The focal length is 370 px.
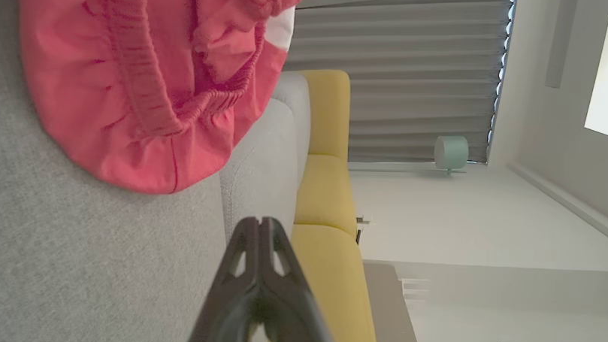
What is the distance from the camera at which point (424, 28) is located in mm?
3553

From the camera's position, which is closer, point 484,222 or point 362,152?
point 484,222

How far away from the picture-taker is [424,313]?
80.01 inches

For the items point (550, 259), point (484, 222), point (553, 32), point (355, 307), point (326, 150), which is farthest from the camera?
point (553, 32)

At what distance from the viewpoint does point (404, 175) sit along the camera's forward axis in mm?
3537

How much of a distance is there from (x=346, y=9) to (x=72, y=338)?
3740mm

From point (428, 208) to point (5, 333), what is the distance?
289.3 centimetres

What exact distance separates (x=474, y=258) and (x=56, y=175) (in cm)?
231.4

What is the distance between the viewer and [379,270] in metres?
2.032

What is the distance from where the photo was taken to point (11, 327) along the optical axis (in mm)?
112

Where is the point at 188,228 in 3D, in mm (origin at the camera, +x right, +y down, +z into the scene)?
(-89, 44, 272)

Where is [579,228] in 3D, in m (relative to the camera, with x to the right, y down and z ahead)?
(1.773, 0.375, 2.533)

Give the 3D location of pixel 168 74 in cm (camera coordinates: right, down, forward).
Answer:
(-6.5, -4.7, 17.4)

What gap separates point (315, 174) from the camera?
8.193 feet

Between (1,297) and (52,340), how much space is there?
3.3 cm

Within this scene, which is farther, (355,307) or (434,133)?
(434,133)

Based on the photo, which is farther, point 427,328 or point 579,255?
point 579,255

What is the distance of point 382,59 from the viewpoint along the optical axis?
11.962 feet

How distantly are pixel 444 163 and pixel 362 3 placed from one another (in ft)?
5.288

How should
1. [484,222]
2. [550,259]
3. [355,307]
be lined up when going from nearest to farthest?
[355,307], [550,259], [484,222]

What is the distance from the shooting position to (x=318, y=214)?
1899mm

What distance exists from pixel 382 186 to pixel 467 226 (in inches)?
33.80

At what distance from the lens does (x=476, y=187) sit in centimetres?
324.1
